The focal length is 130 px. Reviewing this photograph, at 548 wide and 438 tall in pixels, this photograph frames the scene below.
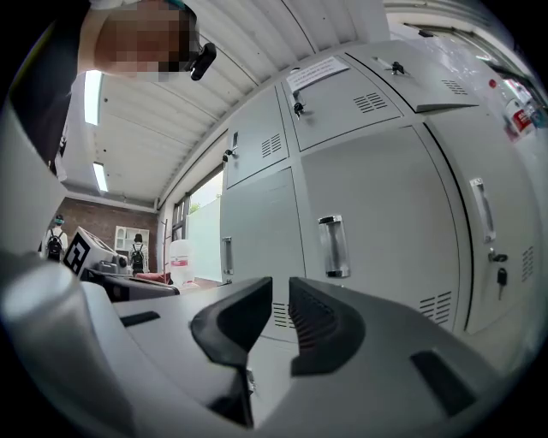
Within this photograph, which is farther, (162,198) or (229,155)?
(162,198)

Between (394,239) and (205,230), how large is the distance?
7.938 feet

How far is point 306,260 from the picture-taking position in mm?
251

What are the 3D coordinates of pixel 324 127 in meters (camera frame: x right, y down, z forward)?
(0.119, -0.220, 0.271)

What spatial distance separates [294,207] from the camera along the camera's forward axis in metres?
0.285

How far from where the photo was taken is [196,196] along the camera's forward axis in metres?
2.564

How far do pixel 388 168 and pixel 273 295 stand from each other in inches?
14.00

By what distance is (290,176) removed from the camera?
11.95 inches

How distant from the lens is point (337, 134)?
0.250m

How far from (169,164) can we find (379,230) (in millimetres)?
3252

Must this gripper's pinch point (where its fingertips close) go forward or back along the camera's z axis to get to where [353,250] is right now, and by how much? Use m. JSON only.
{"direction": "forward", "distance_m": 0.096}

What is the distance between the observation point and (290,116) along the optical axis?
1.108ft

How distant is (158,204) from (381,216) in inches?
195.85

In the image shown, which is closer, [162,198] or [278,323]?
[278,323]

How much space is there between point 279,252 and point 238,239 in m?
0.134

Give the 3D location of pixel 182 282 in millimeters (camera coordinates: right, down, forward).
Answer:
(-950, 676, 1061)

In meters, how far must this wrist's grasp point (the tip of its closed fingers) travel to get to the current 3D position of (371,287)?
0.192

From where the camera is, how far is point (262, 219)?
12.77 inches

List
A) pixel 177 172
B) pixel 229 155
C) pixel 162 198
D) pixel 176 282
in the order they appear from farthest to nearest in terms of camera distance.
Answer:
1. pixel 162 198
2. pixel 177 172
3. pixel 176 282
4. pixel 229 155

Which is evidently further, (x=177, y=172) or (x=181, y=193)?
(x=181, y=193)

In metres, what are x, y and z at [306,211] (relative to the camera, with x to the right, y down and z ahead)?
(0.063, -0.010, 0.269)

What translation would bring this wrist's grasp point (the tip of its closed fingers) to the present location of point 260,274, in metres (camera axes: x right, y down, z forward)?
(-0.031, 0.088, 0.192)

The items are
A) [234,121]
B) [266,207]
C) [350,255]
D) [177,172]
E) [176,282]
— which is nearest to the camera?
[350,255]

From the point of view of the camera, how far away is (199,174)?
7.142 ft

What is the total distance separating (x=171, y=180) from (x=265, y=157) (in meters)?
3.275

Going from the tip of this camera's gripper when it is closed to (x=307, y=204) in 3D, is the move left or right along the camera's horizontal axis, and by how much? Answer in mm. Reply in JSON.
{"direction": "right", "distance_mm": 74}

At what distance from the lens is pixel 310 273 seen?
242 mm
